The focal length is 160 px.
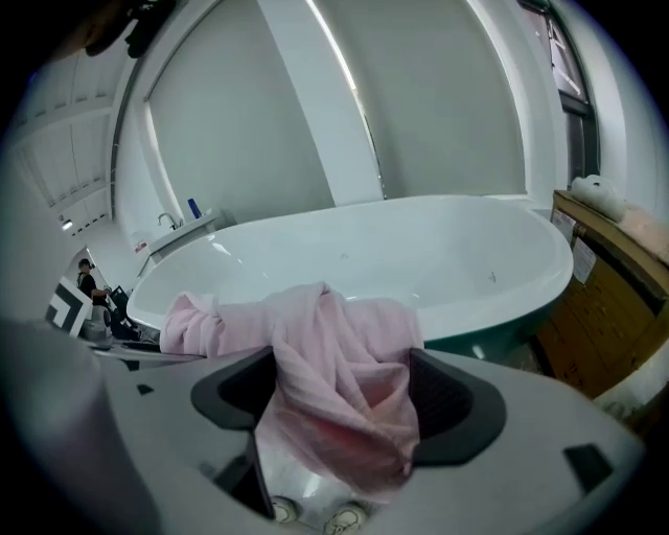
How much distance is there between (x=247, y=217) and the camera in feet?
3.303

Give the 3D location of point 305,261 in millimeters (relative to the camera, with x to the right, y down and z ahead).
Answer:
(-162, -56, 766)

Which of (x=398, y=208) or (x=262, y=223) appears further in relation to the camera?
(x=262, y=223)

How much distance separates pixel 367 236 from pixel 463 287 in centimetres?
43.9

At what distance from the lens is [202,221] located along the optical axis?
788 mm

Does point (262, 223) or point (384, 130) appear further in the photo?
point (262, 223)

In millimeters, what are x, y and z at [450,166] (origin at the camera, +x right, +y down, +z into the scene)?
(520, -499, 565)

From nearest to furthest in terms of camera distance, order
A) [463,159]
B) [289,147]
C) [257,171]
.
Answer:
[463,159]
[289,147]
[257,171]

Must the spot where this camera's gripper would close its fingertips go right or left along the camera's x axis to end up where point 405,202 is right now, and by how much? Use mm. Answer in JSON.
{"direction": "right", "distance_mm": 263}

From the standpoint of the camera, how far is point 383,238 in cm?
63.4

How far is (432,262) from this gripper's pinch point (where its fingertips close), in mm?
631

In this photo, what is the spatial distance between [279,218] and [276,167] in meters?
0.341

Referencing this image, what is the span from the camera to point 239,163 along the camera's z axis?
0.784m

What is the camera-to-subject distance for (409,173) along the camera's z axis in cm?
64.5

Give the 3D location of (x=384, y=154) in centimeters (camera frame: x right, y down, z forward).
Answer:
(21.3, -55.9, 62.3)

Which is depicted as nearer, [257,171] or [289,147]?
[289,147]

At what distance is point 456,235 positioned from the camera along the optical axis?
0.514 meters

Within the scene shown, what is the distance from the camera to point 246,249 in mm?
779

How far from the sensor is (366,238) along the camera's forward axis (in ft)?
2.143

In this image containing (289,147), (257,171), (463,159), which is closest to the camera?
(463,159)

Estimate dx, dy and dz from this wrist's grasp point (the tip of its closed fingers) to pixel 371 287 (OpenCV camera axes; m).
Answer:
(0.156, 0.014, 0.598)

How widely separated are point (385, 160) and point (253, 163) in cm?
75.6

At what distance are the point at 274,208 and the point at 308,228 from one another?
40.3 cm

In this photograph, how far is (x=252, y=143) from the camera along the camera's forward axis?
2.297 ft

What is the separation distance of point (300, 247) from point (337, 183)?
337 millimetres

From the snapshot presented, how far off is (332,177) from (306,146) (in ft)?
0.933
